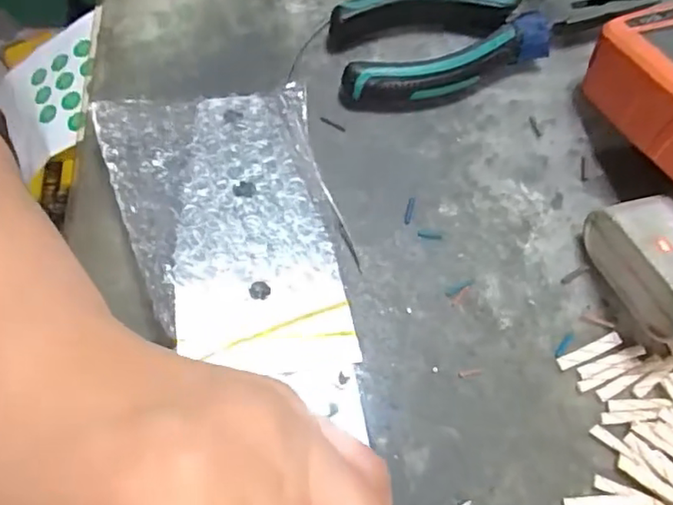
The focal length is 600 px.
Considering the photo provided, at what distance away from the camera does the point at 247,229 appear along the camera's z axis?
0.776 ft

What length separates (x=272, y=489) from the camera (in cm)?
11.9

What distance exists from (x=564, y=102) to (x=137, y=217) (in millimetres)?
208

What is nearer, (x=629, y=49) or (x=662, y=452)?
(x=662, y=452)

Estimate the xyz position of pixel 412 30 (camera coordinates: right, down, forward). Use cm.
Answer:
(3.6, -10.6, 31.0)

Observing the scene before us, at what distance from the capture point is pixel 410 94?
0.29m

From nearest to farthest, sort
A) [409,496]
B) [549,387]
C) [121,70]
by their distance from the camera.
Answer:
[409,496] < [549,387] < [121,70]

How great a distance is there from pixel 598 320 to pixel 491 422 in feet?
0.22

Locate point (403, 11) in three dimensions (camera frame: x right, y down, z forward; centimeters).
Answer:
(3.1, -11.2, 30.3)

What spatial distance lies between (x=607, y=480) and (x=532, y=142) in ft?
0.51

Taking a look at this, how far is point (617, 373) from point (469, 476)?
77mm

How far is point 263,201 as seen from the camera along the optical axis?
0.24 m

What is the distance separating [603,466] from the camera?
23.3 cm

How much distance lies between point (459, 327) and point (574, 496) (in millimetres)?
79

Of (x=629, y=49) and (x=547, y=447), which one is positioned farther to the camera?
(x=629, y=49)

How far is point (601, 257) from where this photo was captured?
0.26 meters

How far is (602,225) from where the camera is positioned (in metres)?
0.26

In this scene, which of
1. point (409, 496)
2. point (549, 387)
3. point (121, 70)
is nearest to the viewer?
point (409, 496)

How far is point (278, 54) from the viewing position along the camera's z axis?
0.984 ft

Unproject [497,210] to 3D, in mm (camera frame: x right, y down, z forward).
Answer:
(72, -17, 279)

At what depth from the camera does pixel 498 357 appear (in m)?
0.25

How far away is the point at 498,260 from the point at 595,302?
0.146ft
